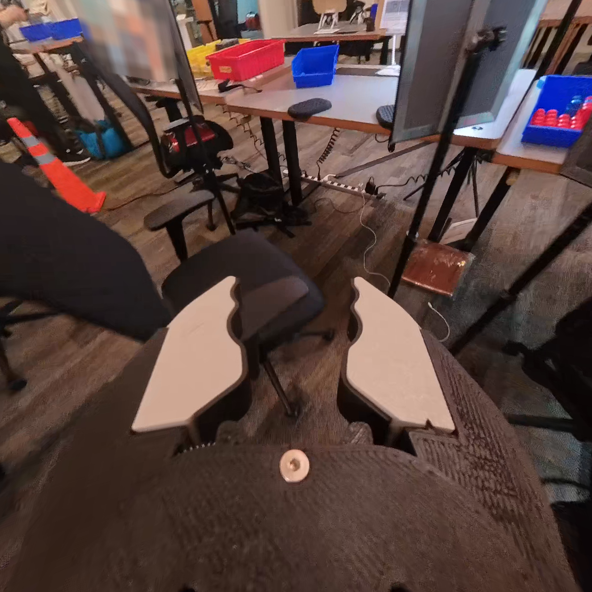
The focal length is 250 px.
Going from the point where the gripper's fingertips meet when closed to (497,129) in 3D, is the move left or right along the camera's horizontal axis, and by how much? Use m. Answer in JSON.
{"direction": "right", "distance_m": 0.650}

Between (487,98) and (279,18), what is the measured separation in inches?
256.58

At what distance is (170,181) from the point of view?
2.434 m

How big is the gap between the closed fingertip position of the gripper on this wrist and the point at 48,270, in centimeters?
43.5

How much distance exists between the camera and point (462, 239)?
1.386m

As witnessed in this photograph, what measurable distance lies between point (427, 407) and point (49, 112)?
4271 mm

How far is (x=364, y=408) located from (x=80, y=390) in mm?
1632

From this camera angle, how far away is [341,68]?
4.727ft

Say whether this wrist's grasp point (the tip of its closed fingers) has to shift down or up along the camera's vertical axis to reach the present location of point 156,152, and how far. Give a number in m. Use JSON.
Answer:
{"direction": "up", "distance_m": 0.852}

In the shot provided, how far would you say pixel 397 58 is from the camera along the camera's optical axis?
279.0 cm

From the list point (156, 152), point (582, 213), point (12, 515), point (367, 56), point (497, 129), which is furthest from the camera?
point (367, 56)

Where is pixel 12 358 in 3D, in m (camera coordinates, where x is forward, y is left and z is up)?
(1.375, 1.571, -0.344)

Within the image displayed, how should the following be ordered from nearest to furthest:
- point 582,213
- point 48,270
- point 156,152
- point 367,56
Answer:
point 48,270, point 582,213, point 156,152, point 367,56

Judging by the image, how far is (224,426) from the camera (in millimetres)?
62

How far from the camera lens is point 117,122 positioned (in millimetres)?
2821

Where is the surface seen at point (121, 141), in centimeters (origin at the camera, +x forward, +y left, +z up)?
(291.3, 205.2, 181.7)

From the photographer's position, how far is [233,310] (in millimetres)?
100

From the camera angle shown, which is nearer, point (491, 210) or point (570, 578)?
point (570, 578)

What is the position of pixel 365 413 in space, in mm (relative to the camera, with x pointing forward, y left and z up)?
(68, -19, -32)

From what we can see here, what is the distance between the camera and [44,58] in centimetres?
279.8

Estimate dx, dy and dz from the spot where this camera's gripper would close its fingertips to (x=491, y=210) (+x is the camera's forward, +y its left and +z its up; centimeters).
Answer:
(105.2, -94.3, 40.2)

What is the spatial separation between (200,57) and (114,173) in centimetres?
181.8

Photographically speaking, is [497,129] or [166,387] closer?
[166,387]

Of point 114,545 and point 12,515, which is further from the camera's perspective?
point 12,515

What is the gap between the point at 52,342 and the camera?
1.413 metres

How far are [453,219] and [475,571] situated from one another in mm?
2008

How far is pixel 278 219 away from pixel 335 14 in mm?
2362
